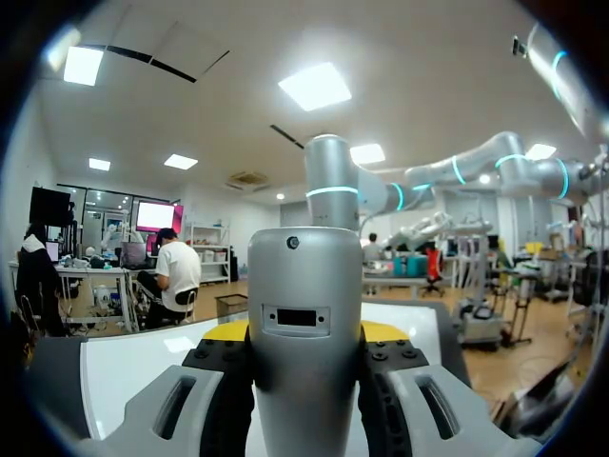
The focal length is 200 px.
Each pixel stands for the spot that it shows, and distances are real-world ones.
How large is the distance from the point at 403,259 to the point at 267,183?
13.310 feet

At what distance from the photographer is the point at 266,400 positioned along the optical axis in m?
0.07

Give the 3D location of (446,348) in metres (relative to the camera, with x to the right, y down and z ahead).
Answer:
(0.310, 0.256, 0.323)

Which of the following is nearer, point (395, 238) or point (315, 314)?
point (315, 314)

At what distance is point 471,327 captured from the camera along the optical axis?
1.34 m

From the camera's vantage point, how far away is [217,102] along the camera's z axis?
1.81m

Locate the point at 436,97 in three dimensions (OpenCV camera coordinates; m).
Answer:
(1.452, -1.583, 1.554)

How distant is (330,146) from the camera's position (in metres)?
0.34

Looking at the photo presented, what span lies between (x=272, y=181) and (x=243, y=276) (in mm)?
2868

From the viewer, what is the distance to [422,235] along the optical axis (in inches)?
59.22

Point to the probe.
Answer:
(304, 324)

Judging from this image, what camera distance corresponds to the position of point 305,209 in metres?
6.25

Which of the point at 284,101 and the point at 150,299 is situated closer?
the point at 150,299

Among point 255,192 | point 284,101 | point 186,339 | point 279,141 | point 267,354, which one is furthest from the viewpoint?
point 255,192

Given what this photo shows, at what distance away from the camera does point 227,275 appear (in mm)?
5036

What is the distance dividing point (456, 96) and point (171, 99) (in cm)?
330.1

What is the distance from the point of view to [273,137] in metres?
2.76

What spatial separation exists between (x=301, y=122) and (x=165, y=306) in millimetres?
2605
